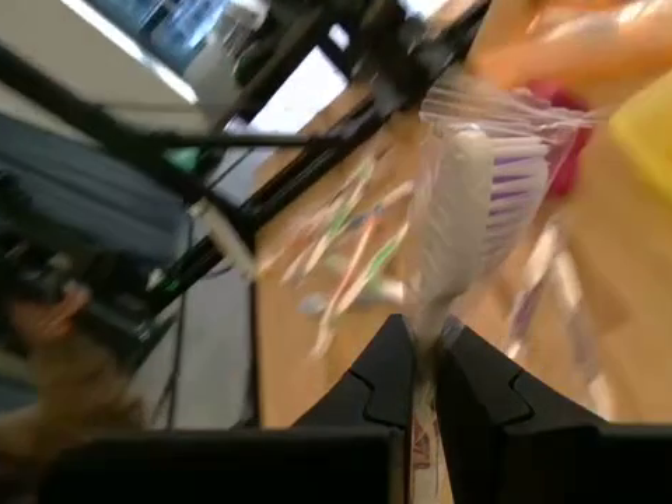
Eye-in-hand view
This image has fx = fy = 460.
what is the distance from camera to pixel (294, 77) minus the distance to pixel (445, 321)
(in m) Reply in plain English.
The depth gap between pixel (445, 321) and the farther pixel (294, 77) is 0.949 m.

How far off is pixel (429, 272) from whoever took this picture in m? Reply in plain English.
The depth of pixel (429, 272) is 0.081 m.

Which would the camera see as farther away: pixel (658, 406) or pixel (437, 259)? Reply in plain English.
Measured from the camera, the farther of pixel (658, 406) and pixel (437, 259) is pixel (658, 406).

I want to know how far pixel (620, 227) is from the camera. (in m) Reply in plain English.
From where the picture was taken, pixel (620, 227) is about 0.357 m away.

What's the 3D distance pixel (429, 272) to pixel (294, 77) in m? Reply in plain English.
Straight-line distance, pixel (429, 272) to pixel (294, 77): 1.042 m.

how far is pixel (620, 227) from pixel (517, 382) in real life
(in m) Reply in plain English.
The real-world distance between pixel (517, 382) and pixel (620, 227) is approximately 0.362 m.

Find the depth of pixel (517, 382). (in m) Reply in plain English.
Looking through the camera, pixel (517, 382) is about 0.067 m away.

